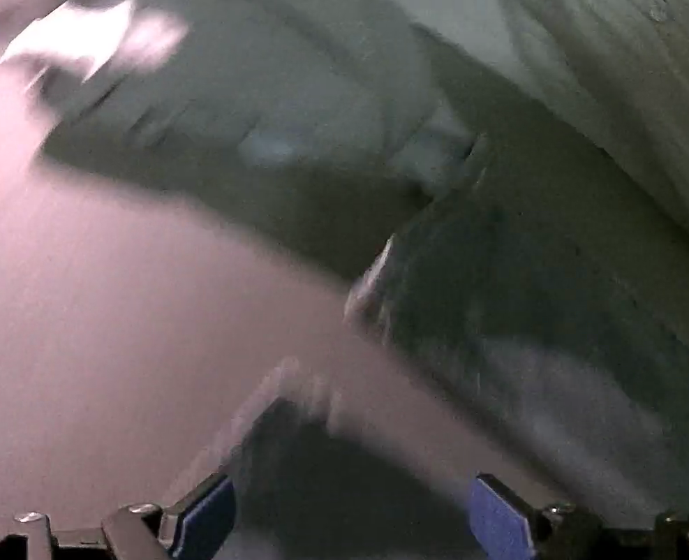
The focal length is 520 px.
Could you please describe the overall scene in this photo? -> Several pieces of fabric lie on a flat, pinkish-grey surface, in dim and uneven light. The picture is somewhat blurry, and the two fingers of a gripper reach in from the bottom corners.
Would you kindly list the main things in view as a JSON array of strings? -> ["grey-green fabric", "dark fabric pieces", "pale fabric", "flat pinkish-grey surface", "gripper fingers"]
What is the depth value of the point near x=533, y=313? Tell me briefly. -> 29.5 cm or so.
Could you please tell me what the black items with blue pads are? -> Gripper fingers
